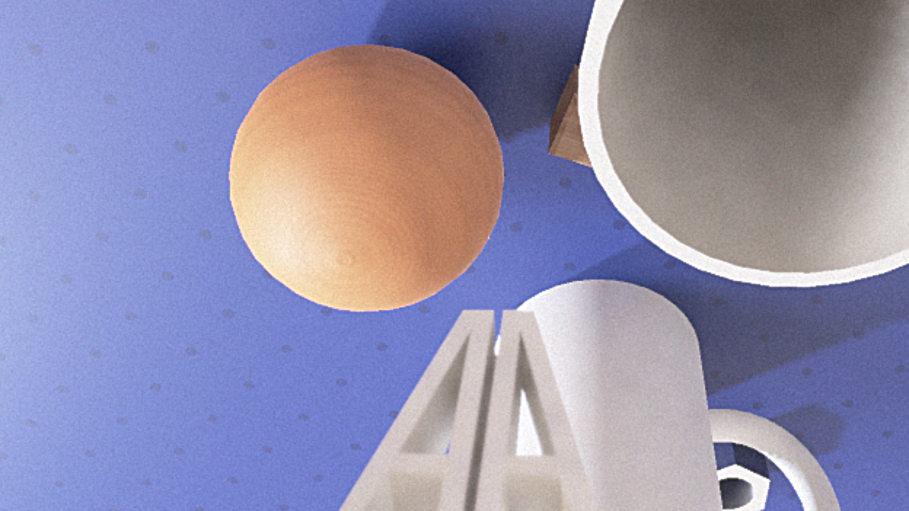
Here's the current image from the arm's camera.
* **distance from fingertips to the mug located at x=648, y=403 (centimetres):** 16.9
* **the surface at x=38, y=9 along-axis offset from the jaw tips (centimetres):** 15.9
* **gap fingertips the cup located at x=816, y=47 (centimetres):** 13.9
